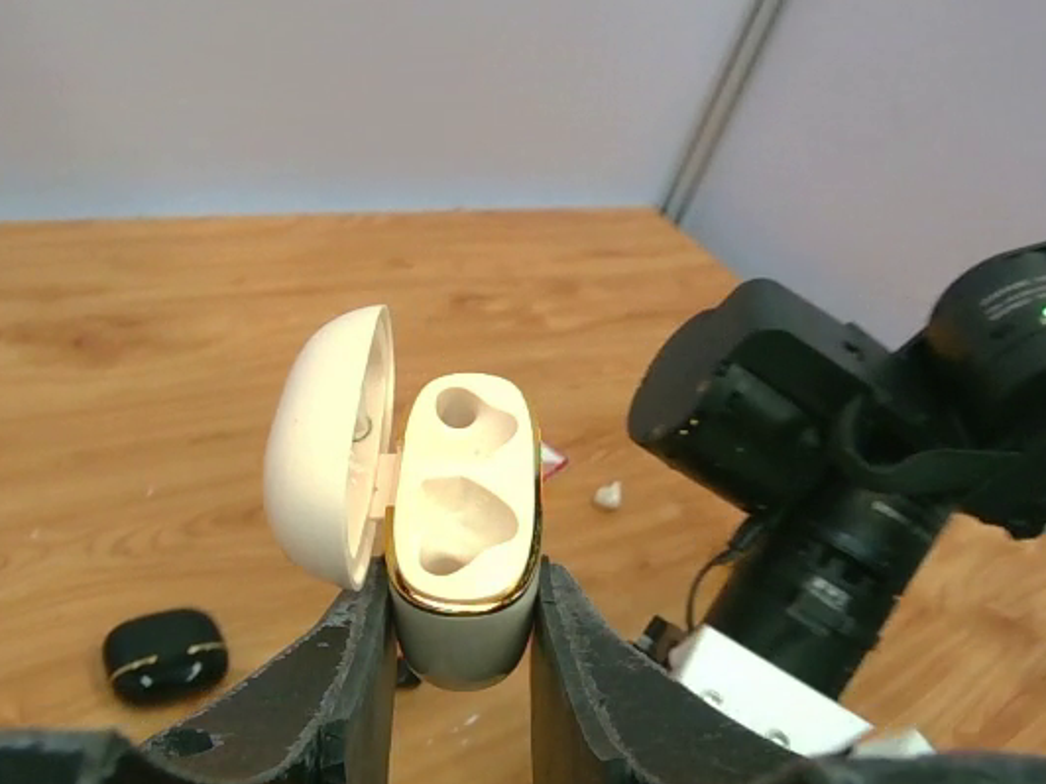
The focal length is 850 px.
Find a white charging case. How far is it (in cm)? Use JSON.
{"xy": [451, 492], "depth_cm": 12.8}
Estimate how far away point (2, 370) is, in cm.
51.1
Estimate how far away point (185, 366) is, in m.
0.561
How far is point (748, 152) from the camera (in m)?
0.947
